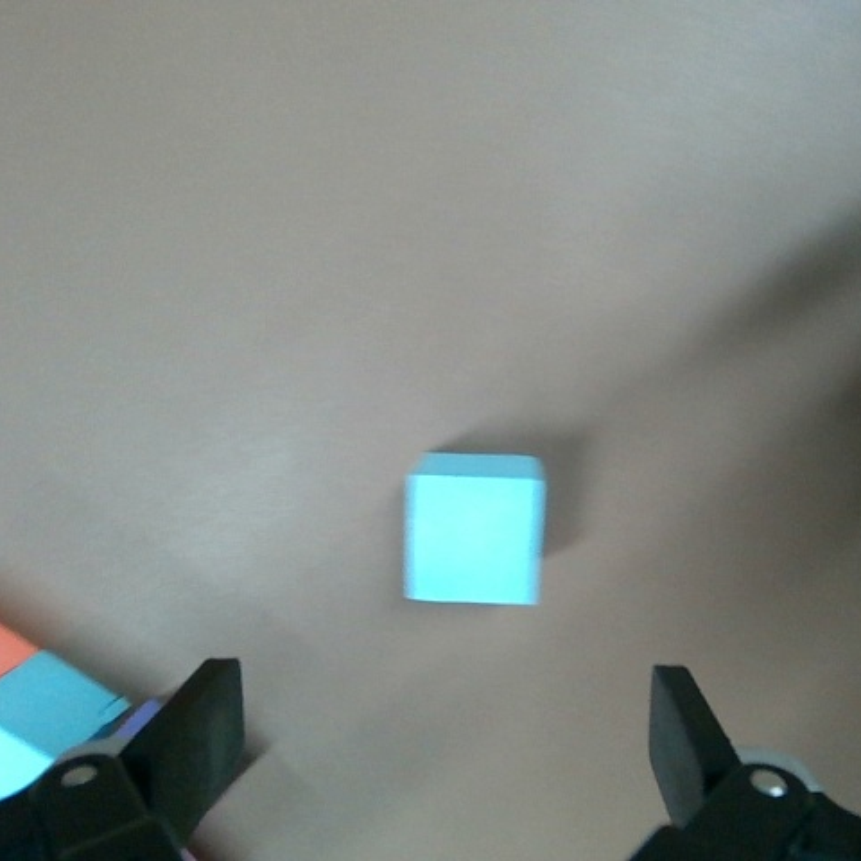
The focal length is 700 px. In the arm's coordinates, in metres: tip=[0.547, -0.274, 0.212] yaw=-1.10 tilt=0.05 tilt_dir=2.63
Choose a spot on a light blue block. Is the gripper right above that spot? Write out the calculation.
Light blue block: at (476, 506)
Where the gripper would land: (485, 531)
Error right in the image ≈ -0.004 m
Error up in the image ≈ 0.012 m
Image right, in the arm's axes = (cos(yaw), sin(yaw)) = (cos(-1.10), sin(-1.10)) = (0.454, -0.891)
Image up, in the arm's axes = (-sin(yaw), cos(yaw)) = (0.891, 0.454)
Move = error right × image right + error up × image up = -0.004 × (0.454, -0.891) + 0.012 × (0.891, 0.454) = (0.009, 0.009) m
Target = tip + move = (0.547, -0.274) + (0.009, 0.009) = (0.556, -0.265) m
Distance to move = √(0.009² + 0.009²) = 0.013 m
Lined up (within 0.02 m)? 0.013 < 0.02, so yes
